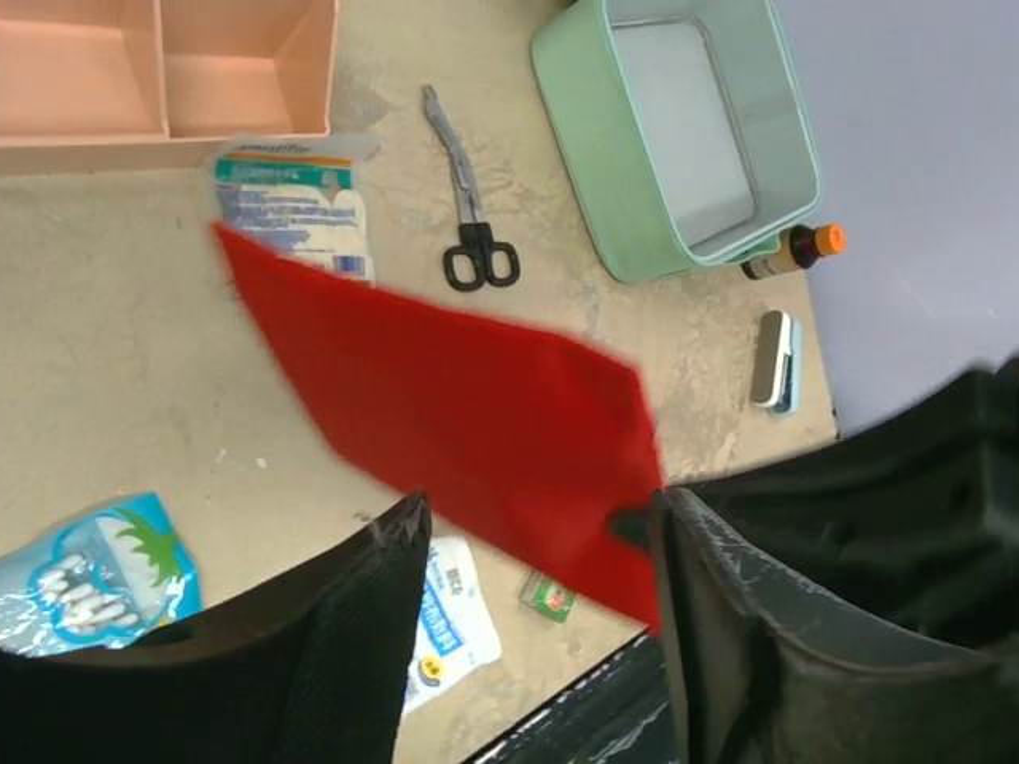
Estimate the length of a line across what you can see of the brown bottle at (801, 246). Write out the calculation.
True size ≈ 10.5 cm
Opposite edges: (745, 275), (840, 227)
Apparent size = √((840 − 745)² + (275 − 227)²) = 106 px
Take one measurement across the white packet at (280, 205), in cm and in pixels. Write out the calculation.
True size ≈ 8.3 cm
Opposite edges: (219, 204), (365, 208)
Apparent size = √((365 − 219)² + (208 − 204)²) = 146 px
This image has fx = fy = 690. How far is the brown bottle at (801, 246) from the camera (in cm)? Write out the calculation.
Distance = focal length × true size ÷ apparent size = 690 × 10.5 ÷ 106 = 68.3 cm
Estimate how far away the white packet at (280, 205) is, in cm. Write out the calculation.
Distance = focal length × true size ÷ apparent size = 690 × 8.3 ÷ 146 = 39.2 cm
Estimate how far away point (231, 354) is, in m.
0.376
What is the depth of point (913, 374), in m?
0.783
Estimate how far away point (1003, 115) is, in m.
0.648
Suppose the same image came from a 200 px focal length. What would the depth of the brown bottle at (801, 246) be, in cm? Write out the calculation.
Distance = focal length × true size ÷ apparent size = 200 × 10.5 ÷ 106 = 19.8 cm
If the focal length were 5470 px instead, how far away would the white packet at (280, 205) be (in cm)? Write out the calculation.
Distance = focal length × true size ÷ apparent size = 5470 × 8.3 ÷ 146 = 311.0 cm
